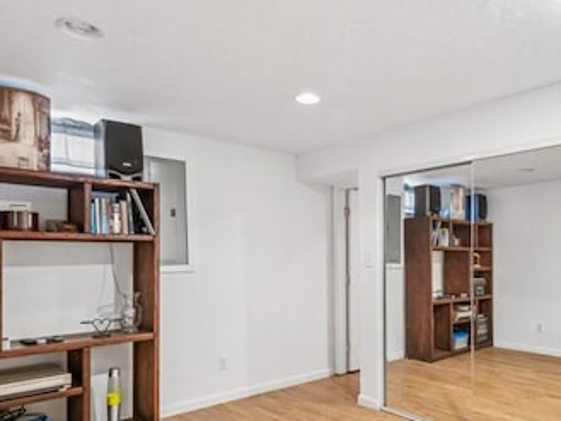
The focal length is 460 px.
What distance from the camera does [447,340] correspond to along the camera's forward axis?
368 cm

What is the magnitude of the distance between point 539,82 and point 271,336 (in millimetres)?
3198

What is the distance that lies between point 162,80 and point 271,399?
2.86m

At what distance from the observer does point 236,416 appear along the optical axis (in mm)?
3784

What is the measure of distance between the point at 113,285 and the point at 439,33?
294 centimetres

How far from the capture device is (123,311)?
12.3 feet

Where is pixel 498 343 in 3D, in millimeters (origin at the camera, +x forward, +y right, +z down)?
(3400, 1741, 1058)

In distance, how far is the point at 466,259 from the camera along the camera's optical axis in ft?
11.7

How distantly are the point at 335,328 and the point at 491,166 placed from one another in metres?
2.56

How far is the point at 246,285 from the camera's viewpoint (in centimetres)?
442

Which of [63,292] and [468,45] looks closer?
[468,45]

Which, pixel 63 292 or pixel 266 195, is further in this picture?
pixel 266 195

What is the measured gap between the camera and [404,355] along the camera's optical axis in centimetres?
387

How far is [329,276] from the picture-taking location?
5.00m

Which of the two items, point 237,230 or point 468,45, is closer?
point 468,45

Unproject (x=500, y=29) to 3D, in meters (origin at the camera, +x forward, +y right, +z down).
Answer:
(2.14, 1.05, -0.85)

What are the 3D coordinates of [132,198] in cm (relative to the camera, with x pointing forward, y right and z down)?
(357, -105, -7)

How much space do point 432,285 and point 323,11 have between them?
99.3 inches

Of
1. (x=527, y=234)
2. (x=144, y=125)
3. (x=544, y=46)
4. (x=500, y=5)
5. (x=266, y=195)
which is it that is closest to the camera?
(x=500, y=5)

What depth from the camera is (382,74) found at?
272 cm

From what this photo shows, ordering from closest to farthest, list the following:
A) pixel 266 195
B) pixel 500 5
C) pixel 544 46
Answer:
pixel 500 5 < pixel 544 46 < pixel 266 195

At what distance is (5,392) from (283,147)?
290 cm

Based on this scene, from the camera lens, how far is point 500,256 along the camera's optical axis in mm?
3404
